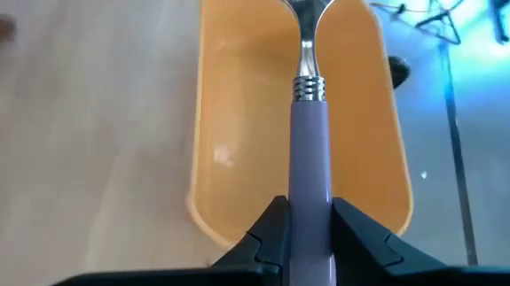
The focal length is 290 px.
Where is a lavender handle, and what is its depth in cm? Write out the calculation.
Pixel: (309, 191)
Opposite edges: (290, 159), (330, 159)
Apparent size = 330 - 290 = 40 px
Physical size: about 1.4 cm
Distance = focal length * physical size / apparent size = 290 * 1.4 / 40 = 10.2 cm
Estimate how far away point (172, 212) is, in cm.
20.7
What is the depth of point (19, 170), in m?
0.180
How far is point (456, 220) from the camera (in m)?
1.519
